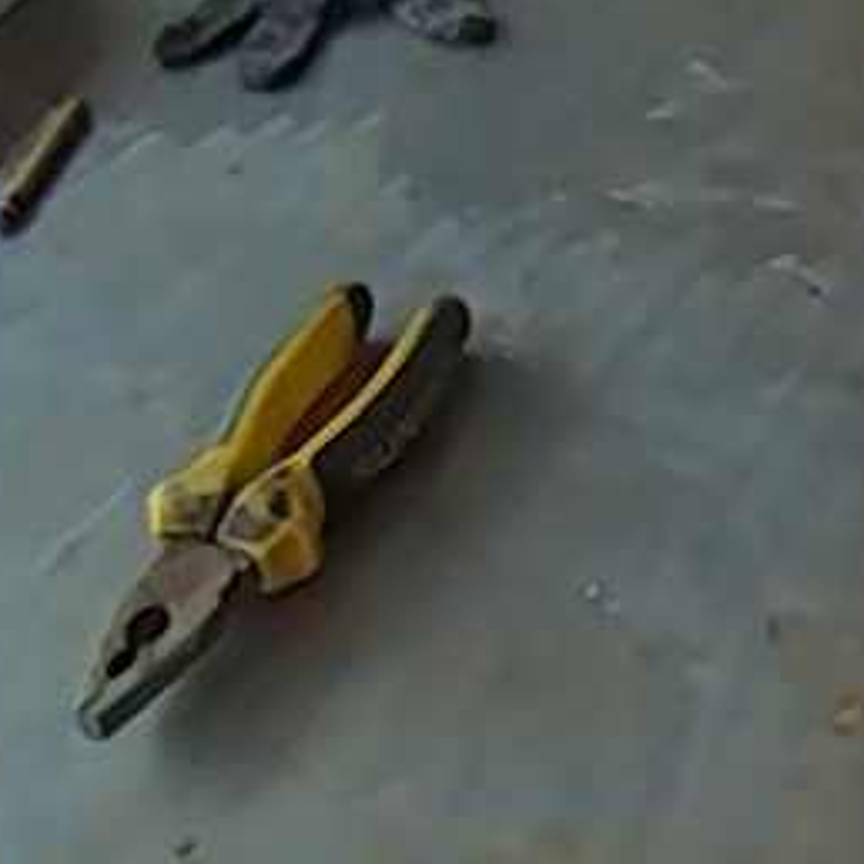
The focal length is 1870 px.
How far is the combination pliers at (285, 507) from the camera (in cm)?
55.7
